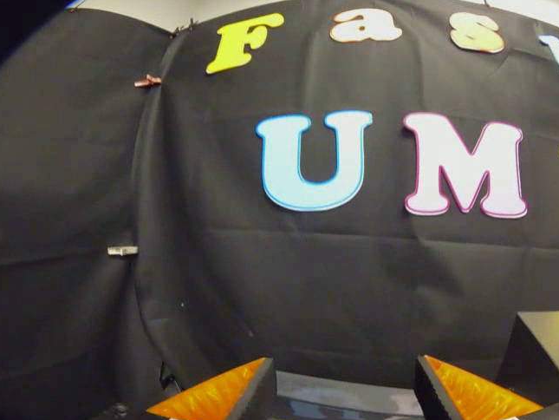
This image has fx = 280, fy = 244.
Between point x=289, y=320 and point x=478, y=265, the nearer to the camera turns out to be point x=478, y=265.
From where the picture was taken, the black cloth wall seen at x=341, y=277 is about 28.6 inches away.
In camera coordinates, point x=383, y=213 has a depth of 27.7 inches.
